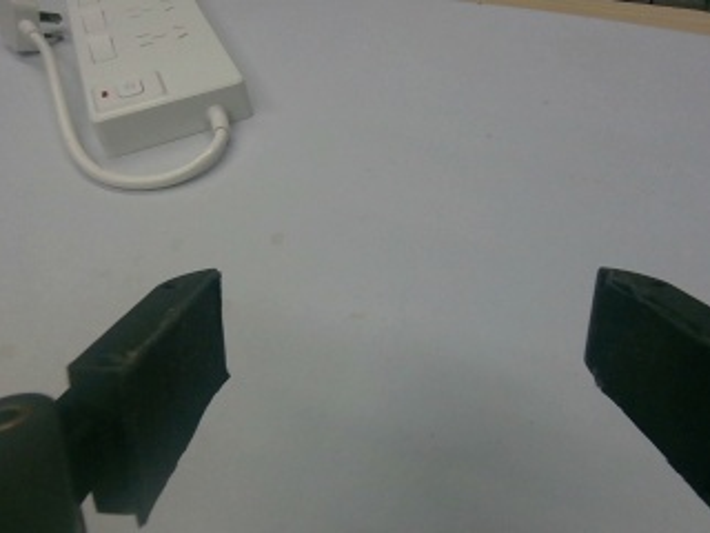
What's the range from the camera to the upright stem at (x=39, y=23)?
The camera can't see the upright stem from here.

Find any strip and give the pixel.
(x=138, y=69)

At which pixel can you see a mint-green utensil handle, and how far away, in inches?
This photo doesn't show any mint-green utensil handle.

